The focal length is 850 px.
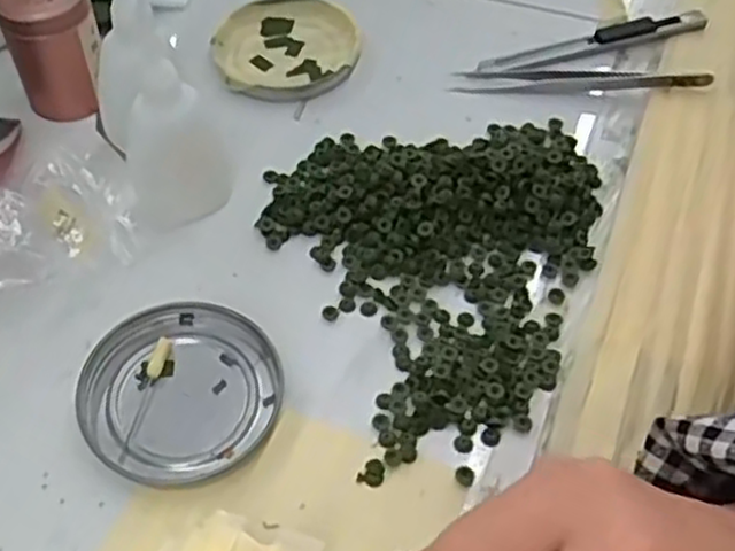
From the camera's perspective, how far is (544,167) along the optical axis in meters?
0.398

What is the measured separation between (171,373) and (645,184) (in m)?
0.235

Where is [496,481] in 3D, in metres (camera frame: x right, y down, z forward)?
(0.047, 0.076, 0.321)

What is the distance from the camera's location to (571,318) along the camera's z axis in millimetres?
362

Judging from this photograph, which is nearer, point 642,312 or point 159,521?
point 159,521

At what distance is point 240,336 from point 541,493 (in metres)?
0.162

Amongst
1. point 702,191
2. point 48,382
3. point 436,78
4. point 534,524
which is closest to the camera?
point 534,524

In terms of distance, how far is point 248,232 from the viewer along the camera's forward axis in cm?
38.8

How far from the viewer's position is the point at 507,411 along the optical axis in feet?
1.099

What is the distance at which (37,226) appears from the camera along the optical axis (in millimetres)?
374

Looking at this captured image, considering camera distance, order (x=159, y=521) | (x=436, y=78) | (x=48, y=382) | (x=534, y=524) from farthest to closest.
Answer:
(x=436, y=78) > (x=48, y=382) > (x=159, y=521) > (x=534, y=524)

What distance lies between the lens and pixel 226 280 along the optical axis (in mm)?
371

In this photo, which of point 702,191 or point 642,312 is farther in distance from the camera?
point 702,191

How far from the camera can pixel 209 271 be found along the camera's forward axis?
1.224ft

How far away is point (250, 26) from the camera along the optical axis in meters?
0.476

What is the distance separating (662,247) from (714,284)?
2.6 cm

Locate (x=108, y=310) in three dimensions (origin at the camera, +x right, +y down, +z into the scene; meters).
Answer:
(-0.112, 0.015, 0.358)

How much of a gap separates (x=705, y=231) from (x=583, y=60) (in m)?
0.128

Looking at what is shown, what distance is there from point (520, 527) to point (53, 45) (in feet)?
1.039

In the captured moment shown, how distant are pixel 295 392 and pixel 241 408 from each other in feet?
0.073

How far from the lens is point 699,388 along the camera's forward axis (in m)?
0.346

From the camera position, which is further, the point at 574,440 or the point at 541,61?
the point at 541,61

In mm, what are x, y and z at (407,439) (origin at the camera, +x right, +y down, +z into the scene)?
(15, 62, 327)
